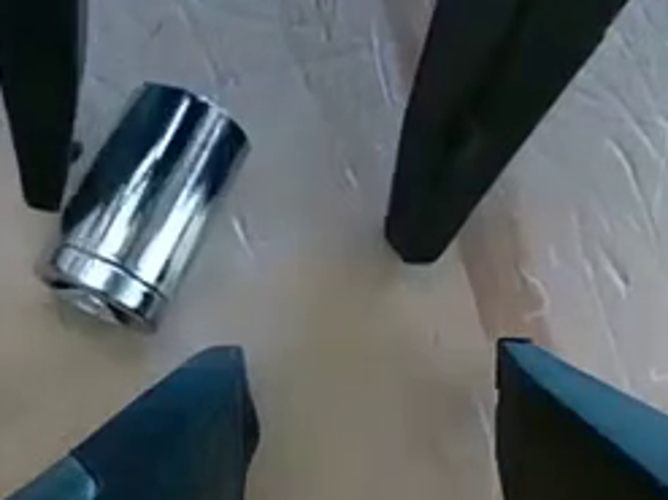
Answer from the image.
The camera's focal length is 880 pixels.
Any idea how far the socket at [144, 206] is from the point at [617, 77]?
Approximately 7.4 cm.
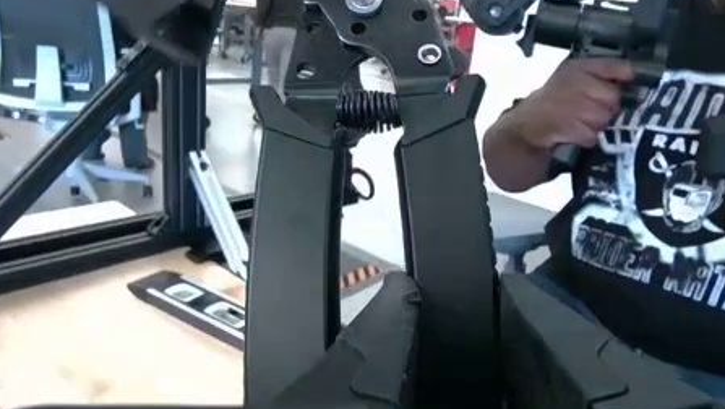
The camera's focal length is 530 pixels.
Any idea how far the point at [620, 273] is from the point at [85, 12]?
Approximately 253.3 cm.
